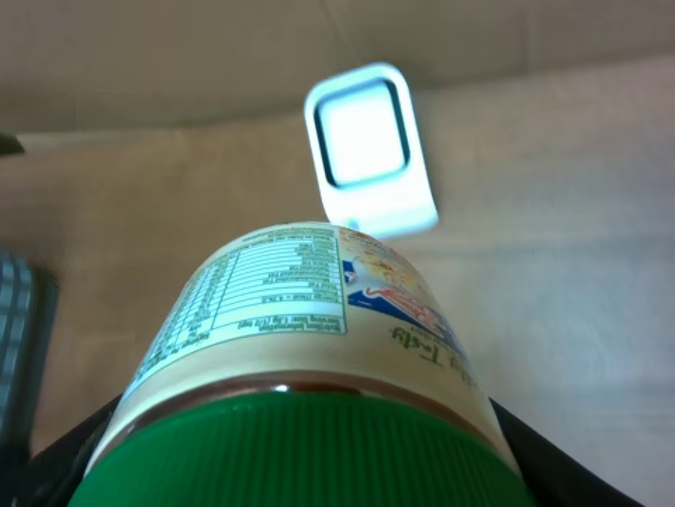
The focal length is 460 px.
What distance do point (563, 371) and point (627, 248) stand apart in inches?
4.17

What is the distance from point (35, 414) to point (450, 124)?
0.569 m

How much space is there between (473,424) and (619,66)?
432mm

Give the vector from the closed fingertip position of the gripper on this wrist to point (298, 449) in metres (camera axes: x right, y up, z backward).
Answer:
(0.001, 0.012, 0.042)

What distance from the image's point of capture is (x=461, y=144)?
427 millimetres

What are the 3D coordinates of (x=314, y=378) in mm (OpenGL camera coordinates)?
(-3, -16, -60)

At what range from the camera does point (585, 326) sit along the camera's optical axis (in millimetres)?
354

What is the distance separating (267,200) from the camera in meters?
0.486

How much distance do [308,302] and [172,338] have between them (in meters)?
0.025

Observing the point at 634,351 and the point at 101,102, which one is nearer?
the point at 634,351

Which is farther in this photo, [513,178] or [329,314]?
[513,178]

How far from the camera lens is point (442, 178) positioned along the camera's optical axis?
425 millimetres

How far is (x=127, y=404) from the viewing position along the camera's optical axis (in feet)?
0.228

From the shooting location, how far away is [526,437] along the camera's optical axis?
7.5 cm

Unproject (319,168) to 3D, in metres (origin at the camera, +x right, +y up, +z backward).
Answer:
(-0.015, 0.071, -0.380)

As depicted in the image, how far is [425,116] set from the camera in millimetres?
446

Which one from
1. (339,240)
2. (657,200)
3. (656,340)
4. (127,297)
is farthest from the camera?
(127,297)

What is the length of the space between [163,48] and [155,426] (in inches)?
18.25

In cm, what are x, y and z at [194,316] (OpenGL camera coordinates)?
(-2.6, -1.1, -8.0)

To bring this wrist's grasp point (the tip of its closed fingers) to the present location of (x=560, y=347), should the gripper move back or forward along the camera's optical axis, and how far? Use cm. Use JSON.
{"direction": "forward", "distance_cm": 26.1}

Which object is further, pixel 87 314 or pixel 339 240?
pixel 87 314

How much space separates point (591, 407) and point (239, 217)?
1.186ft

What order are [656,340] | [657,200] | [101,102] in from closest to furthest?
[656,340], [657,200], [101,102]

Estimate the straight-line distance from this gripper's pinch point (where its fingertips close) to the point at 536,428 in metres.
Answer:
0.310

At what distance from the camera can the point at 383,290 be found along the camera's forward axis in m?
0.083

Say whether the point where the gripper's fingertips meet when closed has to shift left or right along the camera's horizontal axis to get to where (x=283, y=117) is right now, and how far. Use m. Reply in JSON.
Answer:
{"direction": "left", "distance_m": 0.056}

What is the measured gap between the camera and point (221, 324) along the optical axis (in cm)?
7.3
